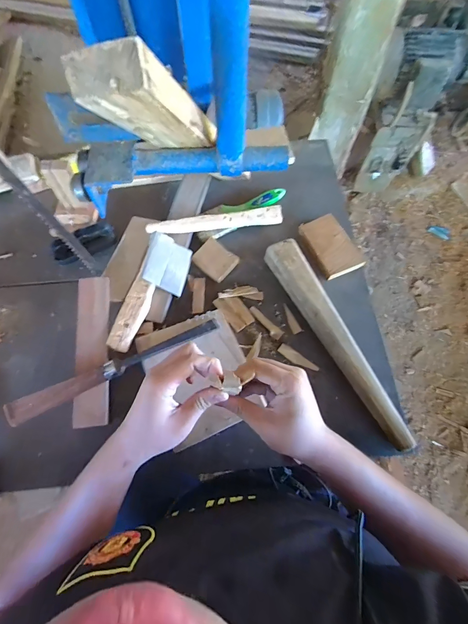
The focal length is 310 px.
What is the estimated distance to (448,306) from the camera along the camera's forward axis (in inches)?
52.63

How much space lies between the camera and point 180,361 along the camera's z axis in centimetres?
32.4

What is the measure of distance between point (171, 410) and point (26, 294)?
1.303 ft

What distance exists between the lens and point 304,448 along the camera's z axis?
1.104ft

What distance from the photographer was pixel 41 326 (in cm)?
52.4

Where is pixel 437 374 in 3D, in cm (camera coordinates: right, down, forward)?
(79.0, 24.2, 121.6)

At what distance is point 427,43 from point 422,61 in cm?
6.9

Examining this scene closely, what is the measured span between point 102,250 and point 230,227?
23.5 cm

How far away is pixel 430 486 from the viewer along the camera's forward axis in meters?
1.074

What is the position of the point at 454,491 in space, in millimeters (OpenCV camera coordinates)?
(739, 603, 1048)

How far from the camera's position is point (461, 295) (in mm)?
1351

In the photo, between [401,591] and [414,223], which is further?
[414,223]

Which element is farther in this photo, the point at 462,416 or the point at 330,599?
the point at 462,416

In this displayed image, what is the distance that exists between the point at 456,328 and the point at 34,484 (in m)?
1.483

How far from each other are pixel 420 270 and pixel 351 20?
965mm

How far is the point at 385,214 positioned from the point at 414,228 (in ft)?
0.479

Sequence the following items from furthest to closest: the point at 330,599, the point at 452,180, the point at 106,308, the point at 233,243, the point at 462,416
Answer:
the point at 452,180
the point at 462,416
the point at 233,243
the point at 106,308
the point at 330,599

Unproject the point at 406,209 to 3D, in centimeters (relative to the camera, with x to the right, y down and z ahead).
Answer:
(82.8, -49.1, 150.2)

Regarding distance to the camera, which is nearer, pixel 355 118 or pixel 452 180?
pixel 355 118

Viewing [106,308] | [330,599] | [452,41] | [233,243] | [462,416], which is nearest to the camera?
[330,599]

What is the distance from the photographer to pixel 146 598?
0.083 metres

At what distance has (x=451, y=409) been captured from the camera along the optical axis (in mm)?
1188

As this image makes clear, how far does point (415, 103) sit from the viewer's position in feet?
3.532
